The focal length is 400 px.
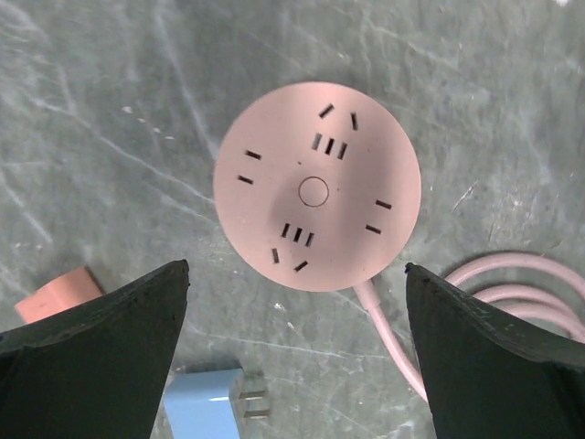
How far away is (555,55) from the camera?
180 millimetres

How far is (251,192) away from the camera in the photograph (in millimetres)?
194

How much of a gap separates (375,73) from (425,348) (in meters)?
0.140

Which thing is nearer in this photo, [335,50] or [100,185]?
[335,50]

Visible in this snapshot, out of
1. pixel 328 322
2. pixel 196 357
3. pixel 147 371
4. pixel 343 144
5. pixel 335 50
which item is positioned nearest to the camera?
pixel 147 371

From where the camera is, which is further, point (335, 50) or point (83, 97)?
point (83, 97)

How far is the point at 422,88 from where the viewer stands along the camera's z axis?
0.196 metres

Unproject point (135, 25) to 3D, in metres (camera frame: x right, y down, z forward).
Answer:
(-0.086, -0.107, 0.221)

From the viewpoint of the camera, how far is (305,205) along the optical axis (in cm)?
19.0

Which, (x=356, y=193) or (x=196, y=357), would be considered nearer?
(x=356, y=193)

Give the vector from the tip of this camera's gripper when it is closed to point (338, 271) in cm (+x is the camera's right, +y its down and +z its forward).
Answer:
(2.1, 0.7, 4.4)

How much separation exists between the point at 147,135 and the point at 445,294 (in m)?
0.192

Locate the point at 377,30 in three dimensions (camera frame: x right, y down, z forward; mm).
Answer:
(43, -94, 195)

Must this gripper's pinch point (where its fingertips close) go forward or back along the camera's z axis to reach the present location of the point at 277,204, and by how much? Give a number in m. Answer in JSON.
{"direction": "forward", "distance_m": 0.044}

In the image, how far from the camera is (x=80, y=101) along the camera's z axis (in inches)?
9.33

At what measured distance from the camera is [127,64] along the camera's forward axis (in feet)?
0.742

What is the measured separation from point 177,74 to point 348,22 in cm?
9.7

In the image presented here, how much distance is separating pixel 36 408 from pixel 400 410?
0.213 m

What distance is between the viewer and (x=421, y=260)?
0.213 metres

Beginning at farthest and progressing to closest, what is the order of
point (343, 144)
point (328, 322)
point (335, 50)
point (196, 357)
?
point (196, 357) > point (328, 322) > point (335, 50) > point (343, 144)

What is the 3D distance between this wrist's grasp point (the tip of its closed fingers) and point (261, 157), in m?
0.065

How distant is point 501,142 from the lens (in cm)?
19.3

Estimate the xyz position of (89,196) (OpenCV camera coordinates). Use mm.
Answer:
(-125, -14, 248)

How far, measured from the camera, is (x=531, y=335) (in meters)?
0.078

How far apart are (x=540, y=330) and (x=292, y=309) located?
0.542 ft

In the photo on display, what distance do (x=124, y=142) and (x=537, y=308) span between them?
24.8cm

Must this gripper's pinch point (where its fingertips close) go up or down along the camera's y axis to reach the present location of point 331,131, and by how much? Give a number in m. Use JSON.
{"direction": "up", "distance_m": 0.059}
